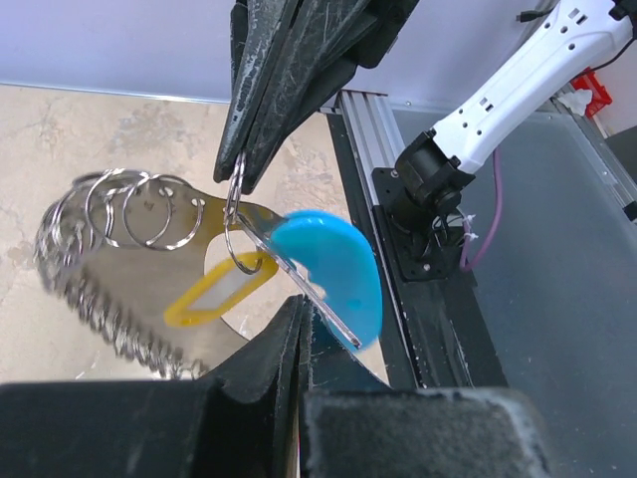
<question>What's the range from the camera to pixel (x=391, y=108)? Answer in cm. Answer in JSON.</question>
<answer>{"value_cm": 73.2}</answer>
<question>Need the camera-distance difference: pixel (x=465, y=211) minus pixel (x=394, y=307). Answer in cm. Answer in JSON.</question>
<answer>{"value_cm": 11.6}</answer>
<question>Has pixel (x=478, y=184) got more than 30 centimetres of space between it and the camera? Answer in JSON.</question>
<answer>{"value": true}</answer>
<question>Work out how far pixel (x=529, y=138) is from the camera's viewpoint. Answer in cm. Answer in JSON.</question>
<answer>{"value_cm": 78.2}</answer>
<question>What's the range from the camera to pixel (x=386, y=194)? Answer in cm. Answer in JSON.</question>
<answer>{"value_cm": 59.3}</answer>
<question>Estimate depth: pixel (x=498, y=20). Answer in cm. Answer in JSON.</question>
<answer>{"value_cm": 64.4}</answer>
